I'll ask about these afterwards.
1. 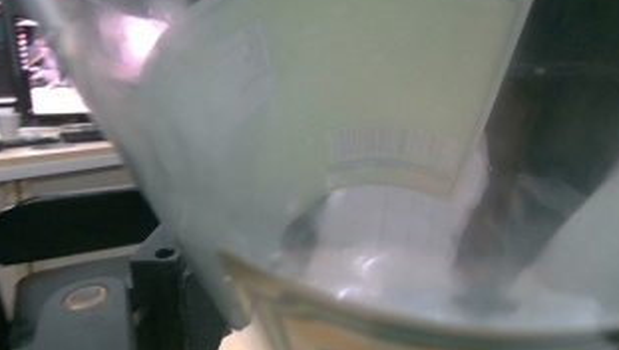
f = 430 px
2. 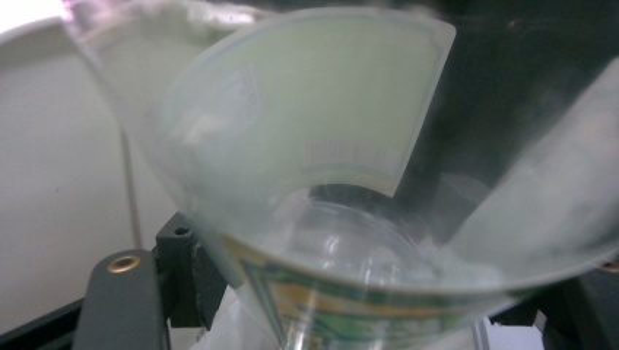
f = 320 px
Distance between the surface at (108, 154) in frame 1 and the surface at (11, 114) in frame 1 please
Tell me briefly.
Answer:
Approximately 1.3 feet.
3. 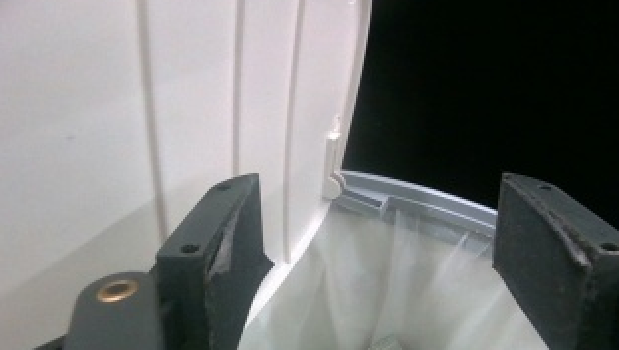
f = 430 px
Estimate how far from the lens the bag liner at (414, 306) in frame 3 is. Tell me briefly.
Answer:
0.8 feet, roughly.
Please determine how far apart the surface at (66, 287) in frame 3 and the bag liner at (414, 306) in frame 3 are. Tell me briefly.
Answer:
Straight line: 0.7 feet.
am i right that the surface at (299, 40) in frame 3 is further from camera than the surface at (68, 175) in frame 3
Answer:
Yes.
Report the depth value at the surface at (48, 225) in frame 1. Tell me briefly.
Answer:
Depth: 3.2 feet.
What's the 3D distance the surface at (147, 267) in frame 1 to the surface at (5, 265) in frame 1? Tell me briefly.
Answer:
I'd say 3.7 feet.
